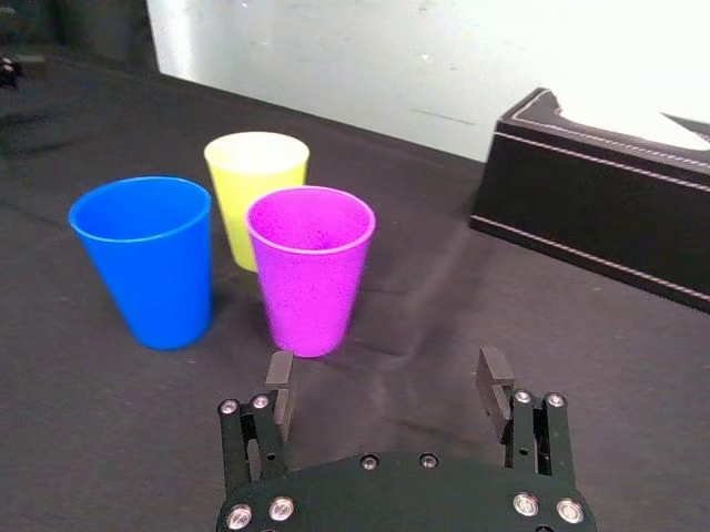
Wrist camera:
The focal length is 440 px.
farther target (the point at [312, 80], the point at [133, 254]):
The point at [312, 80]
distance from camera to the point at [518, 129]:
315 millimetres
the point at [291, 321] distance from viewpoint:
229 millimetres
